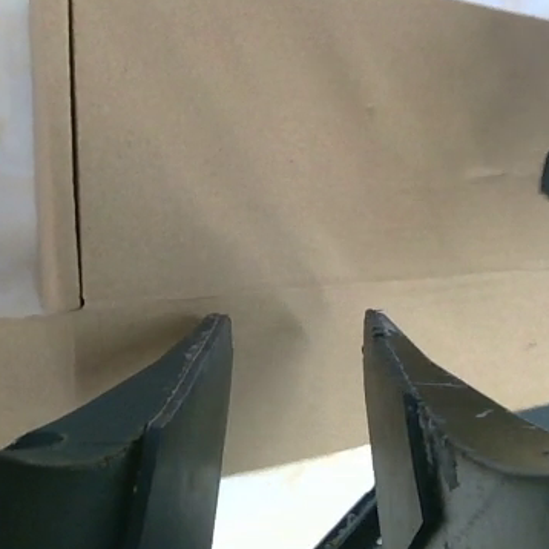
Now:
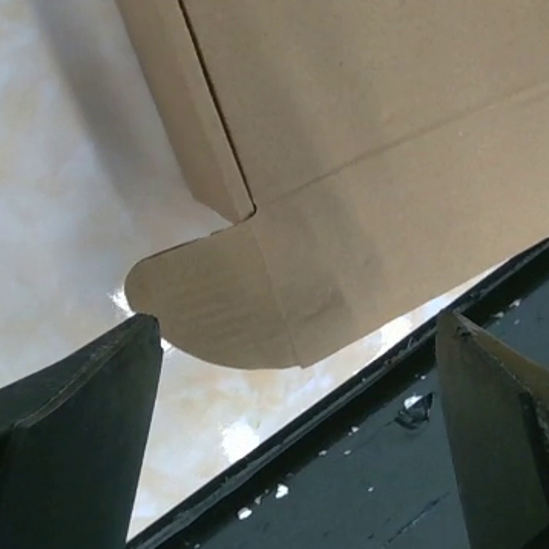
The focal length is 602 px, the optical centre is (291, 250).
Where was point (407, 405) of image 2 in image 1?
out of view
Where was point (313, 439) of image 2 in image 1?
out of view
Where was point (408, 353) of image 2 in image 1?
[346, 537]
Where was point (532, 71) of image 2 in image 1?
[404, 263]
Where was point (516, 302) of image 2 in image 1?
hidden
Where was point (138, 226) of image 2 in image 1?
hidden
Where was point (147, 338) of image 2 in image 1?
on the gripper
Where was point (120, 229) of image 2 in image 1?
hidden
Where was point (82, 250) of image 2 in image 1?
out of view
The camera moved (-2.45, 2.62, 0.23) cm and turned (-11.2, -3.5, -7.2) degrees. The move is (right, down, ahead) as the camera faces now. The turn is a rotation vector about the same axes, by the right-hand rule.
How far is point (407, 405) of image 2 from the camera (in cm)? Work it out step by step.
Match in image 1: out of view, so can't triangulate
Depth by eye ≈ 26.0 cm
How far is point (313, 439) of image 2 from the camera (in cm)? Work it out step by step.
Match in image 1: out of view, so can't triangulate
Depth by eye ≈ 24.6 cm
